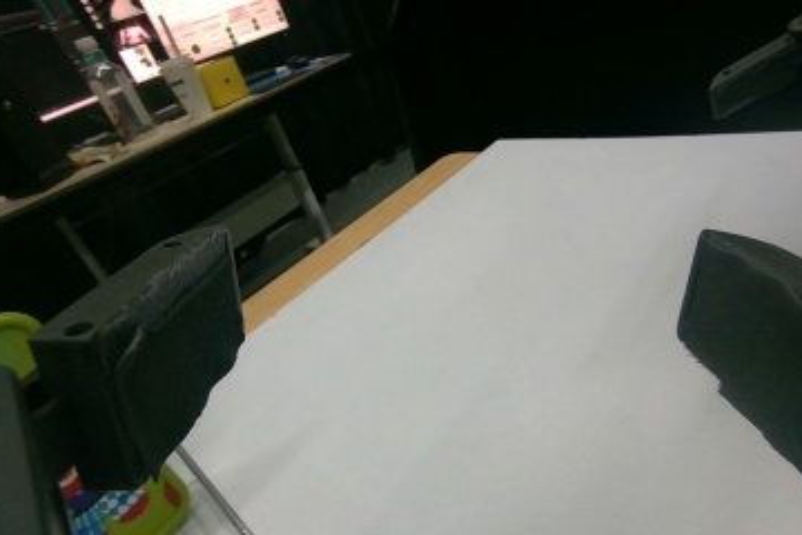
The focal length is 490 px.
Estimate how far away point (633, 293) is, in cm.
34.6
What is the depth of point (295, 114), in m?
2.23
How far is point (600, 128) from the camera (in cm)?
108.3
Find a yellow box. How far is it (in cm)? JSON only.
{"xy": [219, 74], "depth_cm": 125.7}
